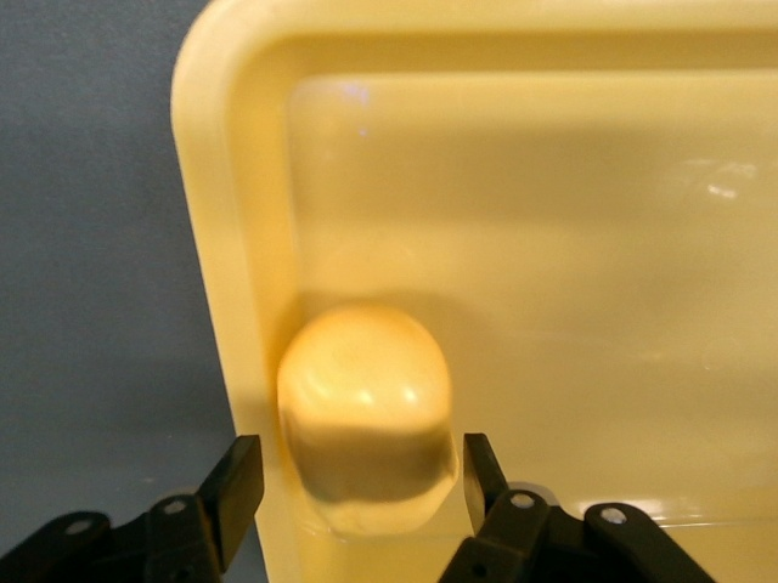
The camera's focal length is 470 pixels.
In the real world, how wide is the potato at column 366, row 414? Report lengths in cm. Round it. Best guess: 6 centimetres.
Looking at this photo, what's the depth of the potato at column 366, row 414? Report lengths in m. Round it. Depth: 0.14 metres.
